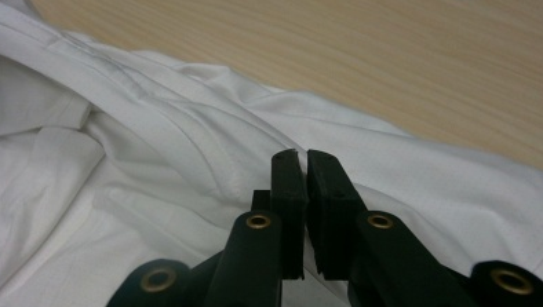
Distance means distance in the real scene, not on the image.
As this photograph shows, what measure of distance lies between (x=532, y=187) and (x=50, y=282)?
0.248m

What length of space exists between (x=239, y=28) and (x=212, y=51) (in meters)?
0.034

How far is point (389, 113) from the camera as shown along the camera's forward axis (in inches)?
7.93

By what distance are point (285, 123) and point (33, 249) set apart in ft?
0.470

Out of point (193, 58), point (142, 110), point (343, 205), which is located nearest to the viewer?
point (343, 205)

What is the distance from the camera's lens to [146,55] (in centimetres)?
22.5

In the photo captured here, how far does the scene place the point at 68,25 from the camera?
0.245 meters

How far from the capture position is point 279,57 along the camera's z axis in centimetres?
22.7

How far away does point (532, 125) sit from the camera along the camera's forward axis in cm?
19.6

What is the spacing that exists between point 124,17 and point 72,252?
0.196 m

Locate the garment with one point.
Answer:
(155, 160)

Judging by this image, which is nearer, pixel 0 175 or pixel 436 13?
pixel 0 175

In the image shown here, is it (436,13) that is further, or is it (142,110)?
(436,13)

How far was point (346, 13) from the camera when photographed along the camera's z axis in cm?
25.6

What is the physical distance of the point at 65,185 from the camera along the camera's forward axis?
6.42 inches

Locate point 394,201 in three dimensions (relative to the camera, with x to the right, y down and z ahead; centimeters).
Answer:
(6.6, 2.6, 15.8)

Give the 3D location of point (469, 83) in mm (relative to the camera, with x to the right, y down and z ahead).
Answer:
(144, -51, 215)

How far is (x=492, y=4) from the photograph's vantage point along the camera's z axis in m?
0.264
